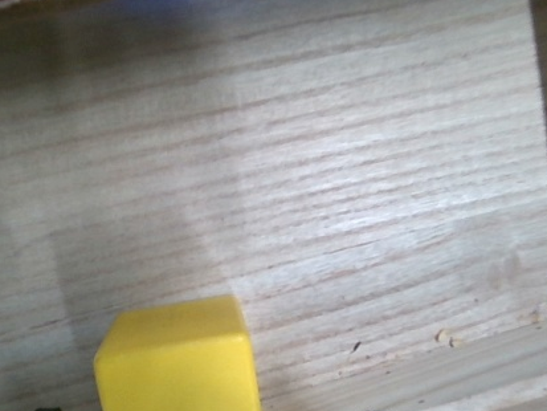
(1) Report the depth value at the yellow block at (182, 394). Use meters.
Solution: 0.150
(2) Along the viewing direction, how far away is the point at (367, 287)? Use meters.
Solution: 0.204
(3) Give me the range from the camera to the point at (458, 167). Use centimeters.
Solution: 20.7
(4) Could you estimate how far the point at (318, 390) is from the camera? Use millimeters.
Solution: 198
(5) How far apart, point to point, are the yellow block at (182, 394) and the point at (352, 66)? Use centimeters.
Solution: 13.1
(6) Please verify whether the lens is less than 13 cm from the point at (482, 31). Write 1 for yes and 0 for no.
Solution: 0
